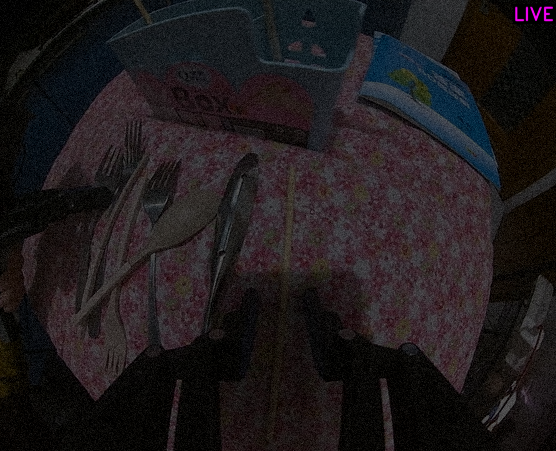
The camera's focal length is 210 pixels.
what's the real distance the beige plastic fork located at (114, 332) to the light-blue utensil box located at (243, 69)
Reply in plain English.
Somewhere around 0.200 m.
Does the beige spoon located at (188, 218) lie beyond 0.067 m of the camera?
Yes.
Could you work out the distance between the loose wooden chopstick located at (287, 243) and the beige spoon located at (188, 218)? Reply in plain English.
roughly 0.067 m
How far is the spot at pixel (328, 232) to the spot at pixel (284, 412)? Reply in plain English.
Close to 0.122 m.
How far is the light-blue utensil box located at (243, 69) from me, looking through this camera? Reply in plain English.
Maybe 0.092 m.
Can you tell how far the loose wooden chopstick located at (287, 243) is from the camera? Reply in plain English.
It's roughly 0.130 m from the lens.
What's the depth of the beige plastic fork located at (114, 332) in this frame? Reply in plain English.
About 0.116 m from the camera.
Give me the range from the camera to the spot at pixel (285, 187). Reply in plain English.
It's about 0.140 m away.
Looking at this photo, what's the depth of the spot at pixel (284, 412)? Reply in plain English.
Looks like 0.105 m.
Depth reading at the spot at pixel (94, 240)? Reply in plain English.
0.136 m from the camera.
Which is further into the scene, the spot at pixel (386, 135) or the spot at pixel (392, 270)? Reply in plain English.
The spot at pixel (386, 135), by depth.
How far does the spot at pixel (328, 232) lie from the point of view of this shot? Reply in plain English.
It's 0.131 m away.
